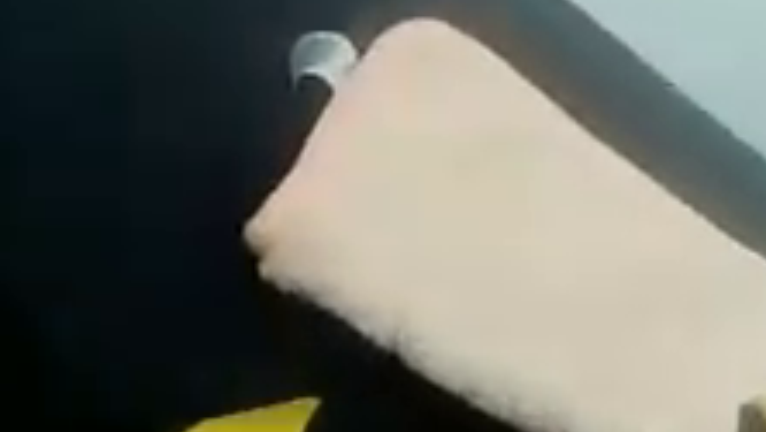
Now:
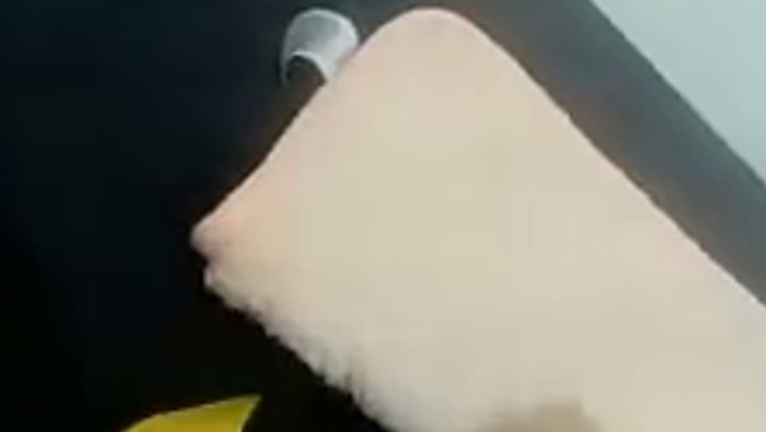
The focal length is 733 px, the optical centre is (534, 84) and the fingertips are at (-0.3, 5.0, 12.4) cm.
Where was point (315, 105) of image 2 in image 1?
[331, 111]
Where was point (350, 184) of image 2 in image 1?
[383, 180]
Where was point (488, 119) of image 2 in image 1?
[487, 113]
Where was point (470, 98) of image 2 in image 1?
[468, 96]
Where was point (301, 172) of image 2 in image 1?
[328, 172]
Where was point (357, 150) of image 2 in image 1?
[375, 148]
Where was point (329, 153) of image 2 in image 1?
[351, 153]
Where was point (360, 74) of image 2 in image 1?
[366, 81]
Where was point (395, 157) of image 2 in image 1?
[418, 154]
